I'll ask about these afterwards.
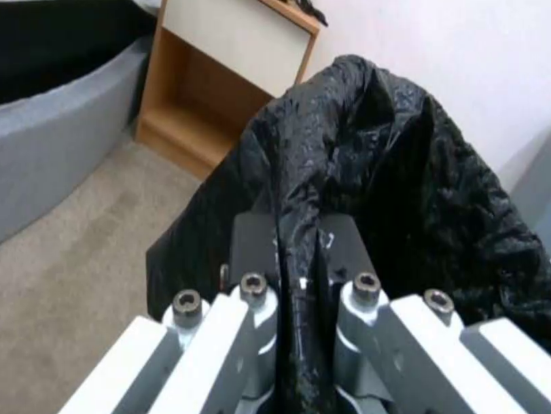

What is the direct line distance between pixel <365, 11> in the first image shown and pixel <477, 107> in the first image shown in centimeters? 44.5
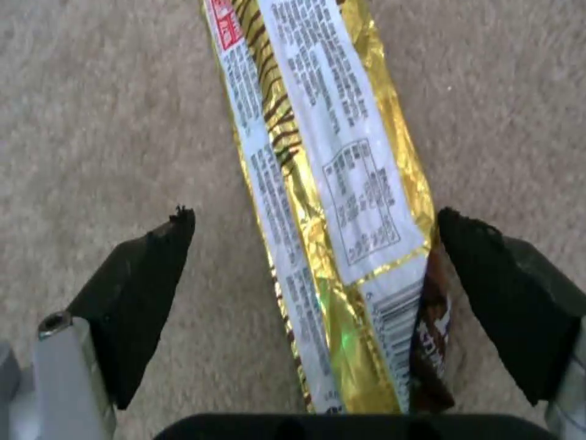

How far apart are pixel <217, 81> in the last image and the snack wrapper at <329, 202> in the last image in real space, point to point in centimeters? 7.6
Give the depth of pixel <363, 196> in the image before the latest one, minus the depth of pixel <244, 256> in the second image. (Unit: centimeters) 4.5
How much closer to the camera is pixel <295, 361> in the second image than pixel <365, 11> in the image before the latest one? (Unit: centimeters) 96.5
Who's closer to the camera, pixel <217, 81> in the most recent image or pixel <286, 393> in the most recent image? pixel <286, 393> in the most recent image
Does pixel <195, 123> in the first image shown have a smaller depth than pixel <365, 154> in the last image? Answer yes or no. no
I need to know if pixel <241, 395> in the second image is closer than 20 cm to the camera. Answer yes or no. yes
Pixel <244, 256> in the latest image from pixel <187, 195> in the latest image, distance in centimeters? 3.6
